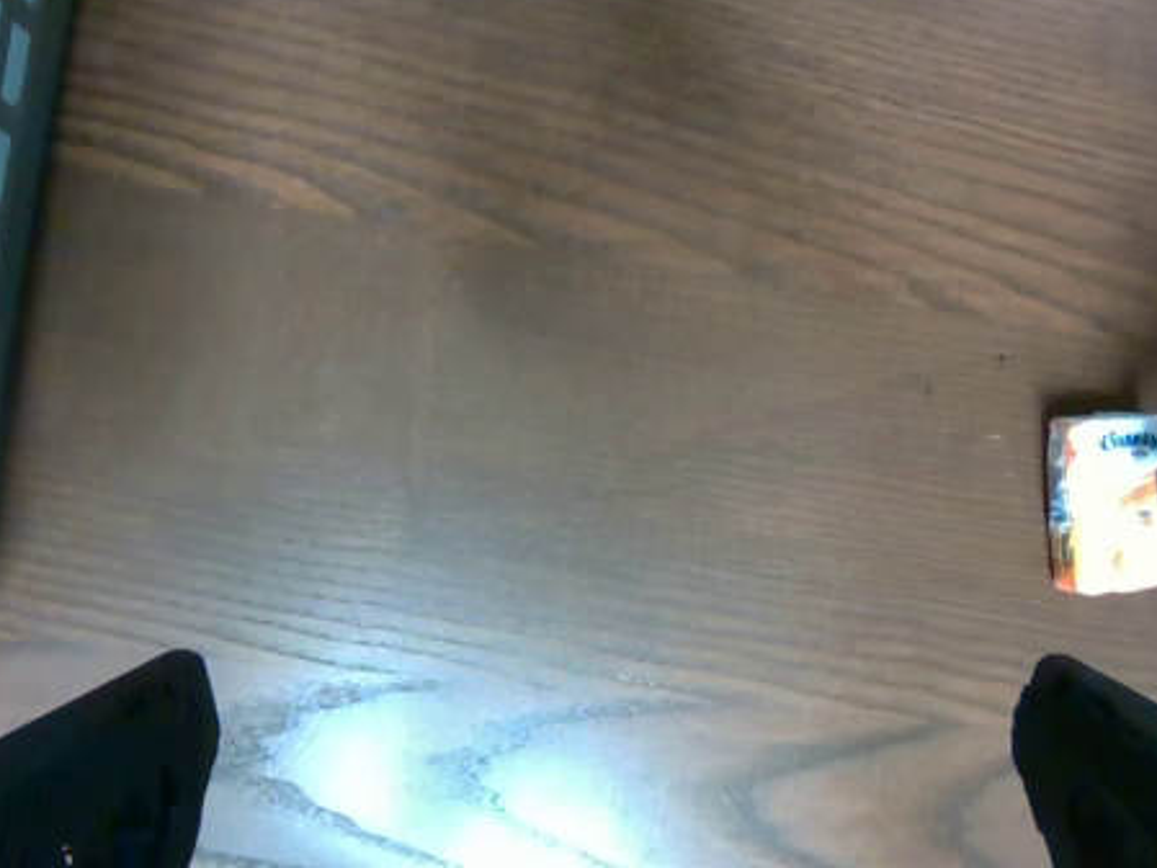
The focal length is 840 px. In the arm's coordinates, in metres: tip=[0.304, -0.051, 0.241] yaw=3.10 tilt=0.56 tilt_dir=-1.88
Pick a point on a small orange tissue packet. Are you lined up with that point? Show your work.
Small orange tissue packet: pixel (1114, 524)
Where the gripper would land: (513, 538)
Offset right in the image ≈ 0.248 m
Offset up in the image ≈ 0.006 m
Image right, in the arm's axes = (cos(yaw), sin(yaw)) = (cos(3.10), sin(3.10)) = (-0.999, 0.042)
Image up, in the arm's axes = (-sin(yaw), cos(yaw)) = (-0.042, -0.999)
Move = offset right × image right + offset up × image up = 0.248 × (-0.999, 0.042) + 0.006 × (-0.042, -0.999) = (-0.248, 0.004) m
Target = tip + move = (0.304, -0.051) + (-0.248, 0.004) = (0.056, -0.047) m
Distance to move = √((-0.248)² + 0.004²) = 0.248 m
Lined up (within 0.02 m)? 0.248 ≥ 0.02, so no
